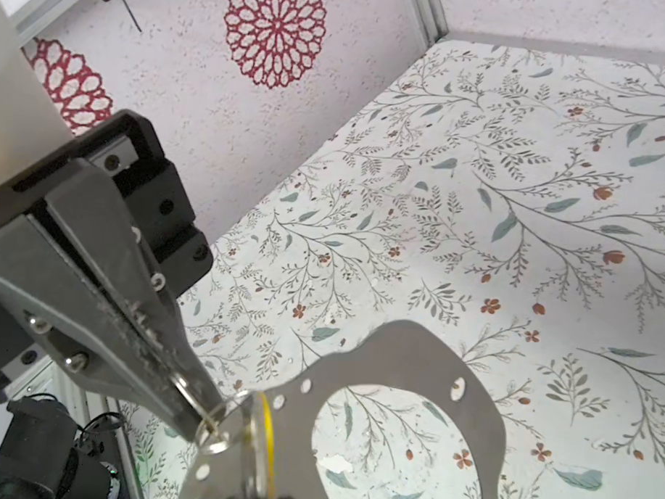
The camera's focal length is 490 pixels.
The range from the camera to pixel (98,223) is 138 millimeters.
The range from the camera to pixel (538,324) is 443 millimeters.
The range from the camera to pixel (483,307) is 475 millimeters.
The range from the camera to pixel (328,337) is 525 millimeters.
The range from the camera to pixel (249,154) is 784 millimeters.
The range from the camera to pixel (22,208) is 137 millimeters.
